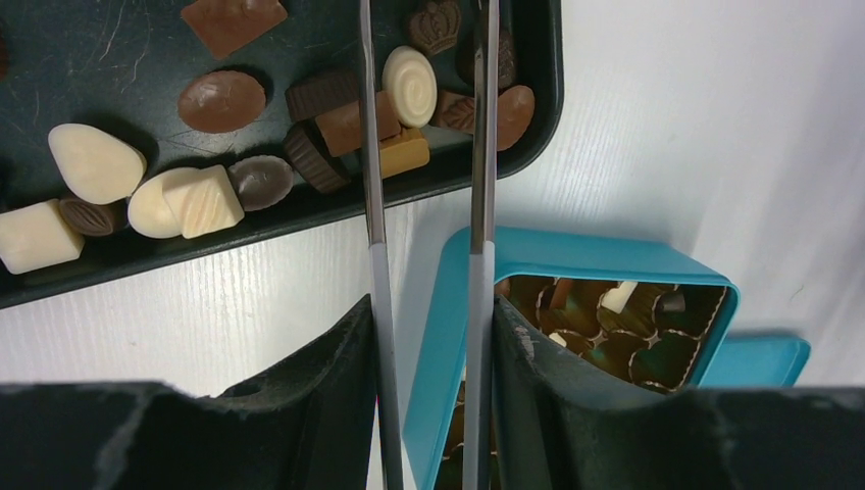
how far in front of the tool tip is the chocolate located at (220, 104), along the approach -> 0.086 m
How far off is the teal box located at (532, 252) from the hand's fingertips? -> 0.106 m
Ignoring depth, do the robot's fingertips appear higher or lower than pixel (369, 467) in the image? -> higher
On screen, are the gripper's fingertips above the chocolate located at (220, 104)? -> no
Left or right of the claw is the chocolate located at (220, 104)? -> left
